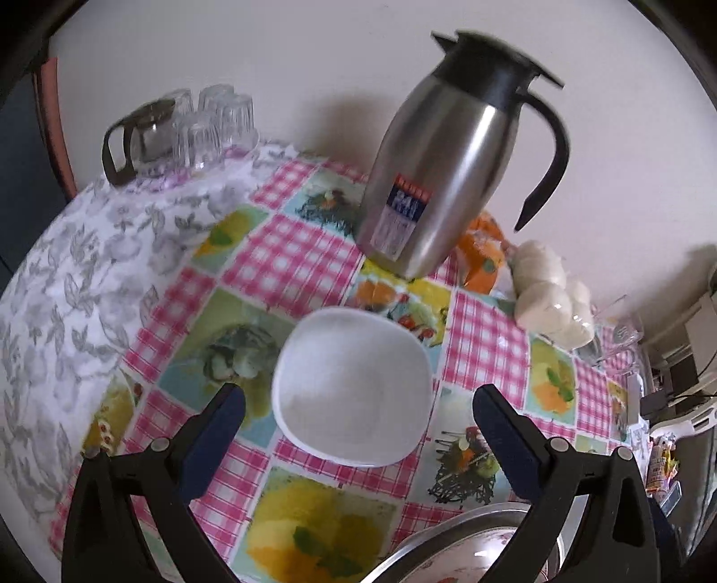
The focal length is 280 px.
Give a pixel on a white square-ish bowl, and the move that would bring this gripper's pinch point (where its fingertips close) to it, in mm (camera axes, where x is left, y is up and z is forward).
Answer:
[352,386], offset (4, -35, 112)

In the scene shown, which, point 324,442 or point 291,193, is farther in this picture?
point 291,193

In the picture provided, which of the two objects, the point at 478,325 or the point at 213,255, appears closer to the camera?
the point at 213,255

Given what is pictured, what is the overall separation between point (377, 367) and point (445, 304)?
0.132 meters

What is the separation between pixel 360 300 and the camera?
11.43 inches

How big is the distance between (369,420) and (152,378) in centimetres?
20.4

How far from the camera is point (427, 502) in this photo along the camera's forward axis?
0.202 m

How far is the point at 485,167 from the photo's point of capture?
0.207 meters

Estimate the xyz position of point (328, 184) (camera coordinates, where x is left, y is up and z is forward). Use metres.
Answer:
(0.043, 0.183, 0.376)

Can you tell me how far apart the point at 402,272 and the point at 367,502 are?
245 millimetres

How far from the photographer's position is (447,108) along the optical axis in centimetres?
17.2

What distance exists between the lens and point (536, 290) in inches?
11.68

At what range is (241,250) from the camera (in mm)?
282

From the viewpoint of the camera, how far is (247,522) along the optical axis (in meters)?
0.160

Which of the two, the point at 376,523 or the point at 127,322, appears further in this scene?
the point at 127,322

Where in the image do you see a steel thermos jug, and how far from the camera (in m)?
(430,180), 0.218 m

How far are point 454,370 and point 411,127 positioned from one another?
9.53 inches

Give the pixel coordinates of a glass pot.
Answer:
(139, 144)

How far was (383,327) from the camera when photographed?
0.695 feet

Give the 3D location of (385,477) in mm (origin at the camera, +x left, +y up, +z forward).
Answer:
(-24, -147, 208)
